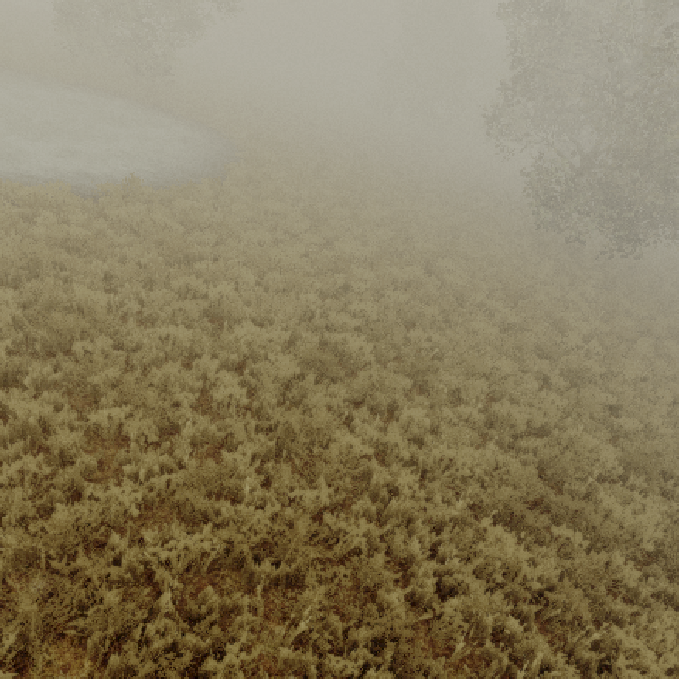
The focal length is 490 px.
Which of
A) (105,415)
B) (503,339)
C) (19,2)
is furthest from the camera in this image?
(19,2)

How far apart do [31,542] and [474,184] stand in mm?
31104

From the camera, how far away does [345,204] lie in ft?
59.9

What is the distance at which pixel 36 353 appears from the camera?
718 cm

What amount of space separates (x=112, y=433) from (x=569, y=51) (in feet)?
78.6

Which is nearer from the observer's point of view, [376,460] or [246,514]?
[246,514]

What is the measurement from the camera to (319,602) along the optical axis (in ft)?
16.5

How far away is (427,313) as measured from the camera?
38.9ft

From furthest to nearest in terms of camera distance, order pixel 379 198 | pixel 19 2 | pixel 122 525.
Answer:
pixel 19 2 → pixel 379 198 → pixel 122 525

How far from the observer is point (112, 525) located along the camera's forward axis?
17.1 ft

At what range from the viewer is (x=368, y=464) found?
6984 millimetres

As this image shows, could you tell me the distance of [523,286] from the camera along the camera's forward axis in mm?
15656

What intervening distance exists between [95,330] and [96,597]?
4.17 metres

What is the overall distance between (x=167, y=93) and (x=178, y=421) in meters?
27.4

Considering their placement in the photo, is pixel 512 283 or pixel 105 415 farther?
pixel 512 283

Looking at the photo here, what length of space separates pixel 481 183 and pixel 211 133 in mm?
17972

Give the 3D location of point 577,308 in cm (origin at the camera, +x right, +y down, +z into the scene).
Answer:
(748, -97, 1583)

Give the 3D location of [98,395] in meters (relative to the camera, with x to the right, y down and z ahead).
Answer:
(-3.39, 0.78, 6.83)

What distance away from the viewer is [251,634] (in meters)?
4.53

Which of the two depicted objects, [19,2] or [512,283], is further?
[19,2]

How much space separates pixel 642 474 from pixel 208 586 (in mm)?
7998
